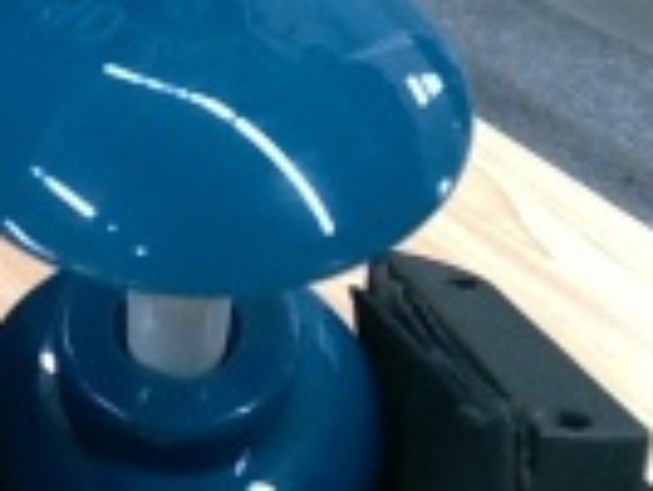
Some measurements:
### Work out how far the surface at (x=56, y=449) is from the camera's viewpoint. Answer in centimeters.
7.7 cm

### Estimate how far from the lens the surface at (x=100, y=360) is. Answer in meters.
0.074 m

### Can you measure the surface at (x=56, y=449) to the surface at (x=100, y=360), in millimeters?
9 mm

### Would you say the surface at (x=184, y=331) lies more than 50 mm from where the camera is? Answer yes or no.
yes

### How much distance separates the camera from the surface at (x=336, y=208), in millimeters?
61 mm

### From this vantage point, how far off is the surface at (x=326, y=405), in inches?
3.3 in

